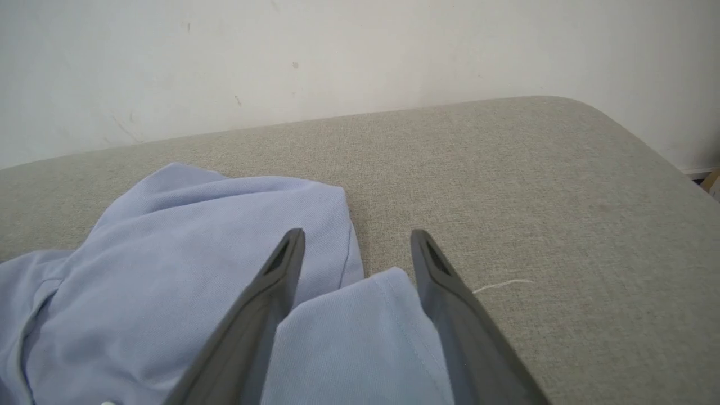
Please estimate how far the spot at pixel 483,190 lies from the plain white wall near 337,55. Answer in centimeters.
That's roughly 35.0cm.

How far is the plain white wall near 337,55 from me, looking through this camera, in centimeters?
The plain white wall near 337,55 sits about 46.7cm away.

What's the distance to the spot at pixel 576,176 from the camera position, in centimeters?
It's 26.0cm away.

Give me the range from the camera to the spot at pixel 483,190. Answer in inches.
Maybe 9.9in.

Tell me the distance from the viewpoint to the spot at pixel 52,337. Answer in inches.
5.8in, roughly.

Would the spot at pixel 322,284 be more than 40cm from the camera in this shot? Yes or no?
no

